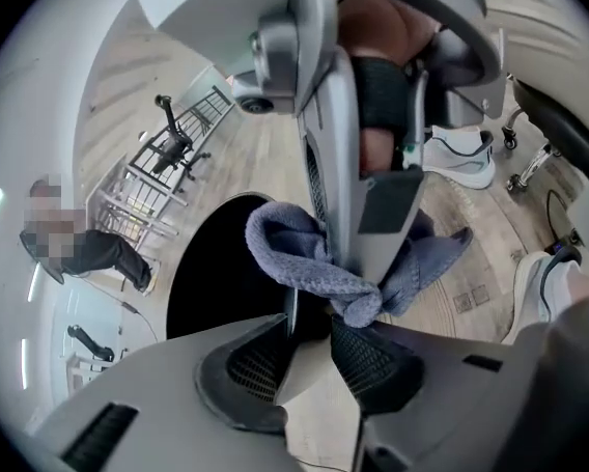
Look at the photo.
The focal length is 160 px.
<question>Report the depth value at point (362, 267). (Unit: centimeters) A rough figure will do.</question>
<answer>About 8 cm.</answer>
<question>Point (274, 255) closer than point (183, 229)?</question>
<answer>Yep.</answer>
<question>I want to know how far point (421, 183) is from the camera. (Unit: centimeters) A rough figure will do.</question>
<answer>The depth is 5 cm.</answer>
